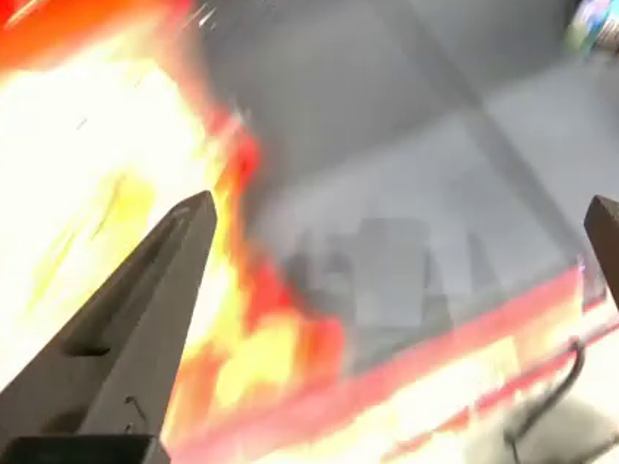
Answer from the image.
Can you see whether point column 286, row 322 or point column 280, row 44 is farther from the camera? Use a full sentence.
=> Between point column 286, row 322 and point column 280, row 44, the greater distance from the camera belongs to point column 280, row 44.
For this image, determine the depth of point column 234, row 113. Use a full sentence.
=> The distance between the lens and point column 234, row 113 is 39.1 centimeters.
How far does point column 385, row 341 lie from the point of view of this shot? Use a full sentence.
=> Point column 385, row 341 has a depth from the camera of 29.5 centimeters.
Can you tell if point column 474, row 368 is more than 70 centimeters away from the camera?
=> no
